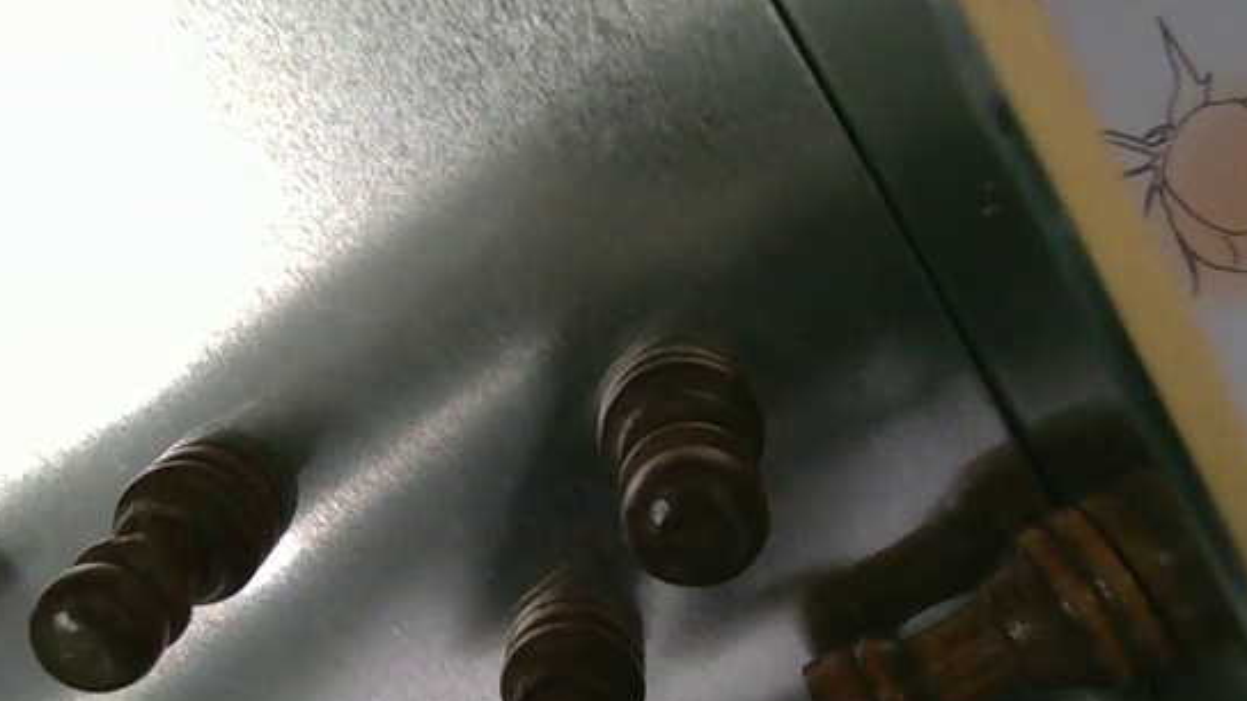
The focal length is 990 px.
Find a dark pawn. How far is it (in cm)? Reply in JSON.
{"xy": [207, 507], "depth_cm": 9.7}
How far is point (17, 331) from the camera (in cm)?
10.2
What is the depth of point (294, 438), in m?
0.10
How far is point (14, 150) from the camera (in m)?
0.10
